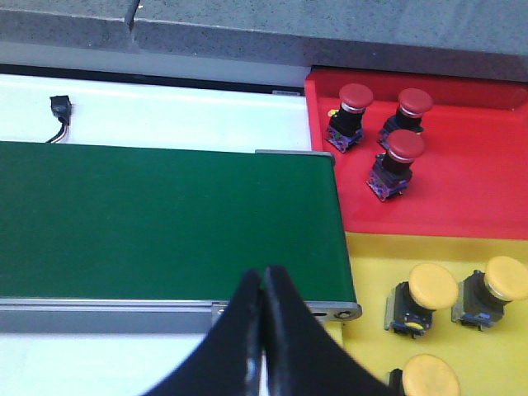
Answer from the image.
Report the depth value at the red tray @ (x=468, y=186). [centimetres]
47.7 centimetres
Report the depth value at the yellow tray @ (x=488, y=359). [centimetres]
35.6 centimetres
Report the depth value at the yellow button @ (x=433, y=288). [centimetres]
30.9 centimetres
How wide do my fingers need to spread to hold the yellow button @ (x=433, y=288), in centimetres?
3.7 centimetres
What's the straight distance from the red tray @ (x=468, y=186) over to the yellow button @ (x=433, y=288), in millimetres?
216 millimetres
